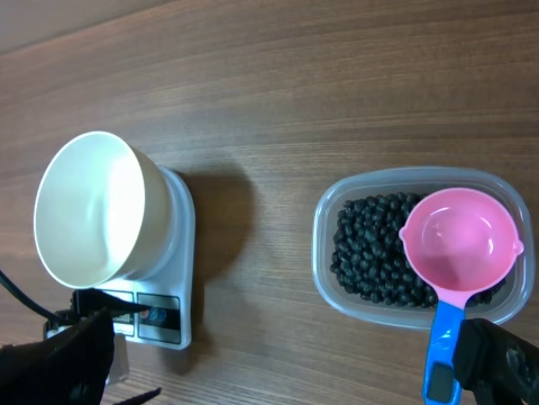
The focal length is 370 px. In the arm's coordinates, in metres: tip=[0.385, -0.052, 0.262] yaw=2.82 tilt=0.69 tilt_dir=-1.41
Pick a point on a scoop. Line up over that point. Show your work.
Scoop: at (457, 234)
Spot straight below the gripper: (388, 288)
Gap right in the image ≈ 0.053 m
Gap up in the image ≈ 0.042 m
Image right, in the arm's axes = (cos(yaw), sin(yaw)) = (cos(2.82), sin(2.82)) = (-0.949, 0.316)
Image up, in the arm's axes = (-sin(yaw), cos(yaw)) = (-0.316, -0.949)
Move = gap right * image right + gap up * image up = 0.053 * (-0.949, 0.316) + 0.042 * (-0.316, -0.949) = (-0.064, -0.023) m
New position = tip + move = (0.385, -0.052) + (-0.064, -0.023) = (0.321, -0.075) m
Length of the move = sqrt((-0.064)^2 + (-0.023)^2) = 0.068 m
Lined up to begin with (within 0.02 m)? 0.068 >= 0.02, so no
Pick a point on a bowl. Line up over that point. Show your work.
Bowl: at (422, 180)
Spot straight below the gripper: (388, 288)
Gap right in the image ≈ 0.031 m
Gap up in the image ≈ 0.085 m
Image right, in the arm's axes = (cos(yaw), sin(yaw)) = (cos(2.82), sin(2.82)) = (-0.949, 0.316)
Image up, in the arm's axes = (-sin(yaw), cos(yaw)) = (-0.316, -0.949)
Move = gap right * image right + gap up * image up = 0.031 * (-0.949, 0.316) + 0.085 * (-0.316, -0.949) = (-0.056, -0.071) m
New position = tip + move = (0.385, -0.052) + (-0.056, -0.071) = (0.329, -0.123) m
Length of the move = sqrt((-0.056)^2 + (-0.071)^2) = 0.090 m
Lined up to begin with (within 0.02 m)? 0.090 >= 0.02, so no
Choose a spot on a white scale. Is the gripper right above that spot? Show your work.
White scale: at (161, 291)
Spot straight below the gripper: (388, 288)
Gap right in the image ≈ -0.266 m
Gap up in the image ≈ -0.013 m
Image right, in the arm's axes = (cos(yaw), sin(yaw)) = (cos(2.82), sin(2.82)) = (-0.949, 0.316)
Image up, in the arm's axes = (-sin(yaw), cos(yaw)) = (-0.316, -0.949)
Move = gap right * image right + gap up * image up = -0.266 * (-0.949, 0.316) + (-0.013) * (-0.316, -0.949) = (0.257, -0.072) m
New position = tip + move = (0.385, -0.052) + (0.257, -0.072) = (0.642, -0.124) m
Length of the move = sqrt(0.257^2 + (-0.072)^2) = 0.267 m
Lined up (within 0.02 m)? 0.267 >= 0.02, so no
